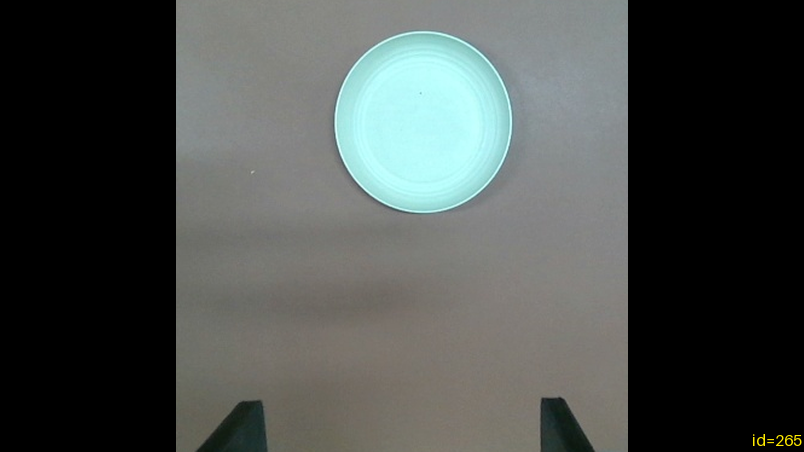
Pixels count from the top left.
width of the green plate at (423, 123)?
Best guess: 22.6 cm.
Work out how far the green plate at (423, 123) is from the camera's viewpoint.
Its depth is about 61.0 cm.
